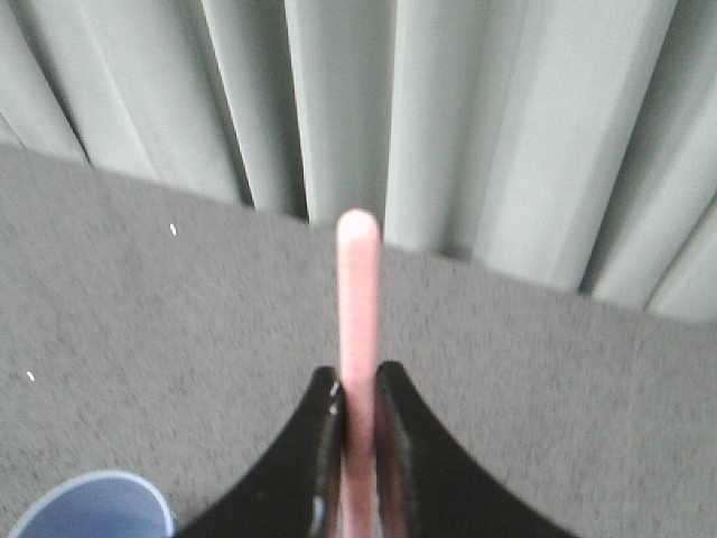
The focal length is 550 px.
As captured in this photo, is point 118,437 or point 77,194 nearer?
point 118,437

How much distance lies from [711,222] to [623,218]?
0.062 metres

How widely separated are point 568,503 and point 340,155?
0.338m

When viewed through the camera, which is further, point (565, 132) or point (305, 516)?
point (565, 132)

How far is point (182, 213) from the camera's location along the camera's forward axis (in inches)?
22.96

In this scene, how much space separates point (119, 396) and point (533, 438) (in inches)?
12.28

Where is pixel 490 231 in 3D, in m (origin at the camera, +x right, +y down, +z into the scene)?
(0.126, -0.023, 0.514)

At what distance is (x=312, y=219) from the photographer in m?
0.578

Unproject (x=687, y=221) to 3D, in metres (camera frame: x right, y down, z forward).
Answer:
(0.244, -0.026, 0.409)

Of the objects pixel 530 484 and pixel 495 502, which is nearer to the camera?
pixel 495 502

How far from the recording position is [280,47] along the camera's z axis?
1.605 feet

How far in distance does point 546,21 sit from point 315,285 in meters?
0.281

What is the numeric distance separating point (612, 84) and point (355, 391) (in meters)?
0.339

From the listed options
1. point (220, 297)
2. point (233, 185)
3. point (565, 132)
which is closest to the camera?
point (565, 132)

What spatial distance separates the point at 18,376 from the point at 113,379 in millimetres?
78

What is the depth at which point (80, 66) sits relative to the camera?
0.556 metres

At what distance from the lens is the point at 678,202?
399 mm

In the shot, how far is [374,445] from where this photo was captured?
83mm

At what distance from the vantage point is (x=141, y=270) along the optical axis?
0.526m

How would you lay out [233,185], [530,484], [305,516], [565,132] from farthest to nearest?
[233,185] → [565,132] → [530,484] → [305,516]

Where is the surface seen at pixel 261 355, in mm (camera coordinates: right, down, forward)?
(-77, 82, 453)

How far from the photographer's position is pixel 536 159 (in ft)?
1.421

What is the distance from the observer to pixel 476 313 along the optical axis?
1.569 ft
